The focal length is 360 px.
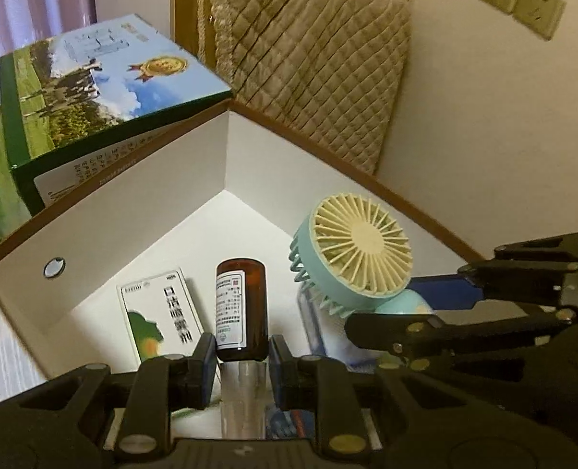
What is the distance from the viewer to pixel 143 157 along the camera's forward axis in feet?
0.807

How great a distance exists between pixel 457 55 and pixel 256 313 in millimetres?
689

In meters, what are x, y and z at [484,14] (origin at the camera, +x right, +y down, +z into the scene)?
(0.375, -0.408, 0.500)

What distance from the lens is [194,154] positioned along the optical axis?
0.298 meters

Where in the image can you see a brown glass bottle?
(242, 307)

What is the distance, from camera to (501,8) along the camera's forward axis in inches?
18.29

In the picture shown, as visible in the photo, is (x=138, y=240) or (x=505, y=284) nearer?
(x=505, y=284)

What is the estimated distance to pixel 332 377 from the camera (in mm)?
90

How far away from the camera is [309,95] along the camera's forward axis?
57.2 cm

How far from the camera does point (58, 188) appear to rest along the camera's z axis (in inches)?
9.39

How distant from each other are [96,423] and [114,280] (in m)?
0.250

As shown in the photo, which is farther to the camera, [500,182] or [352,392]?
[500,182]

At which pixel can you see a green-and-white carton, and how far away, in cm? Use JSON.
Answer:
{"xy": [161, 314], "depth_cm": 25.3}

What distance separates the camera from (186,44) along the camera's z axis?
0.454 m

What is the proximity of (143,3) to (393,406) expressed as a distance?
2.180 feet

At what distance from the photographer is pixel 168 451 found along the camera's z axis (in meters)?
0.056

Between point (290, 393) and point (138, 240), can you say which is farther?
point (138, 240)

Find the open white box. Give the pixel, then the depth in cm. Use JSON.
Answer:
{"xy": [137, 218], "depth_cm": 28.1}

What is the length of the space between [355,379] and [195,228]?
279 millimetres

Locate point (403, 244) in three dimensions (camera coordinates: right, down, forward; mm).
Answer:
(61, 5, 185)
